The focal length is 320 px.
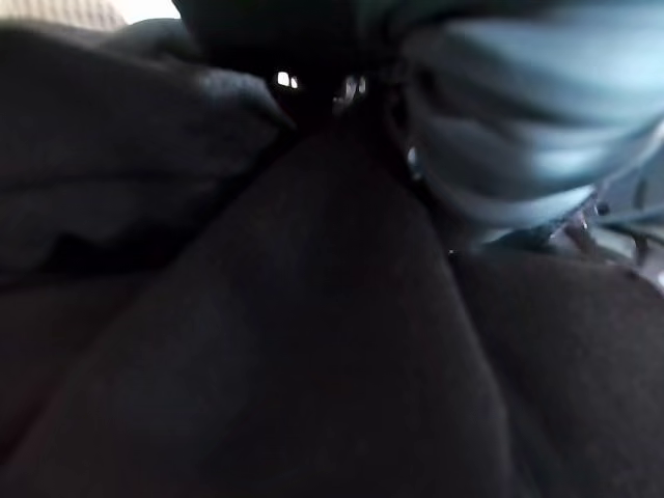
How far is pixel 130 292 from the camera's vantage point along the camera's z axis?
71 mm

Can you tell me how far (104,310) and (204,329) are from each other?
0.084 ft

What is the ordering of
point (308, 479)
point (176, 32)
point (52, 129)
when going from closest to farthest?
point (308, 479), point (52, 129), point (176, 32)

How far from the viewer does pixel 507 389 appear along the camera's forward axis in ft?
0.208

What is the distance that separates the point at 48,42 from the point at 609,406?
136 millimetres

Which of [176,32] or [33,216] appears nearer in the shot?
[33,216]

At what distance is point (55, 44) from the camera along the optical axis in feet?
0.224

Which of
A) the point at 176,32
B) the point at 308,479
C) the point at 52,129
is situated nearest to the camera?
the point at 308,479

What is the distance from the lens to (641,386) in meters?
0.066

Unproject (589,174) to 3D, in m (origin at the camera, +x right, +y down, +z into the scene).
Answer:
(0.049, -0.018, 0.064)

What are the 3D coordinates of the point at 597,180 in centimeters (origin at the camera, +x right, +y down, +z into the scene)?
(5.2, -1.8, 6.6)

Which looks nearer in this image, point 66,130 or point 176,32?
point 66,130

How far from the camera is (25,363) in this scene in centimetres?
6.1

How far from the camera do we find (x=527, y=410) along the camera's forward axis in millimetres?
62

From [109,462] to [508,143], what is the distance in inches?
3.33

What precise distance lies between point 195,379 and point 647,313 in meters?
0.100

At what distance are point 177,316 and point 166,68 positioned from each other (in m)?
0.055

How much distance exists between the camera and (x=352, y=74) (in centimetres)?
7.7

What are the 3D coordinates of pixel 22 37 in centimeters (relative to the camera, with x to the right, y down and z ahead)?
(-6.7, -4.8, 6.6)

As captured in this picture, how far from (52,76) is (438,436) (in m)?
0.104

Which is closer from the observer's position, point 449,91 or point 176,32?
point 449,91

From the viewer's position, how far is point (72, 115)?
70 mm

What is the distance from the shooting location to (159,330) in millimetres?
59
